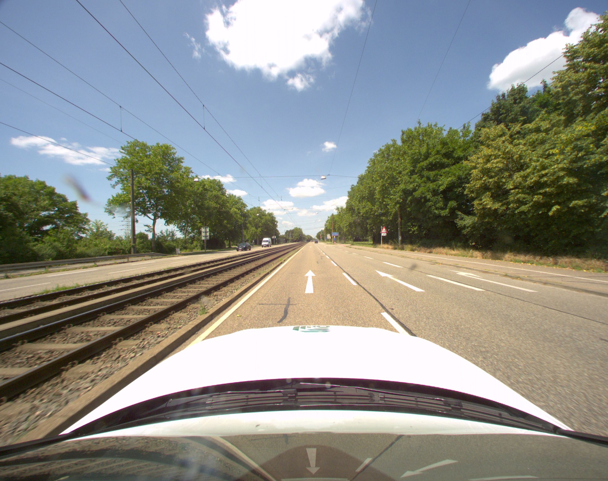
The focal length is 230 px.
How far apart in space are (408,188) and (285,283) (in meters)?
18.1

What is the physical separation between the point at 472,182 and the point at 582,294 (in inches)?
415

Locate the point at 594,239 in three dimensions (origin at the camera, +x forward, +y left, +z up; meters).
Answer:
(10.34, -13.03, -0.02)

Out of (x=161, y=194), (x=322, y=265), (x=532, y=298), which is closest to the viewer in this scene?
(x=532, y=298)

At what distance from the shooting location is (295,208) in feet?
101

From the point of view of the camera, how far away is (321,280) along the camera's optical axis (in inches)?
343

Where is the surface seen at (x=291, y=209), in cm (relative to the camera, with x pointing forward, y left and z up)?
(3081, 227, 396)

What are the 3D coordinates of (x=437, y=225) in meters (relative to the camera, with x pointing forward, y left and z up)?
(23.71, -13.49, 1.37)

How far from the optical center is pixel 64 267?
19.0m

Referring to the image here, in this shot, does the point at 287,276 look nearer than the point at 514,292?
No

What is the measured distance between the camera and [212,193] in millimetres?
54864

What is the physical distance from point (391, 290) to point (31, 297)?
35.1 ft

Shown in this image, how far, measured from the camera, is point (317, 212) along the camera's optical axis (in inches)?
2053

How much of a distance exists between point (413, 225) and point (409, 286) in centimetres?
2596

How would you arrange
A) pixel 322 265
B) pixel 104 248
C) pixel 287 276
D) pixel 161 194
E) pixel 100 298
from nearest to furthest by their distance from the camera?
pixel 100 298
pixel 287 276
pixel 322 265
pixel 104 248
pixel 161 194

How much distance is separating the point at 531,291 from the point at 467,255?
11.6m

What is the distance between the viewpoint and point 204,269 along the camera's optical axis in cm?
1295

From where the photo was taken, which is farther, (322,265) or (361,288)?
(322,265)

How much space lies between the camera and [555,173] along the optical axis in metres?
9.57

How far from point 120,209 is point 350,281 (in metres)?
39.7

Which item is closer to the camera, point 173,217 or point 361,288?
point 361,288

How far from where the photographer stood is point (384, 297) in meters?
6.10

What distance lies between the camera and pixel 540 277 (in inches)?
321
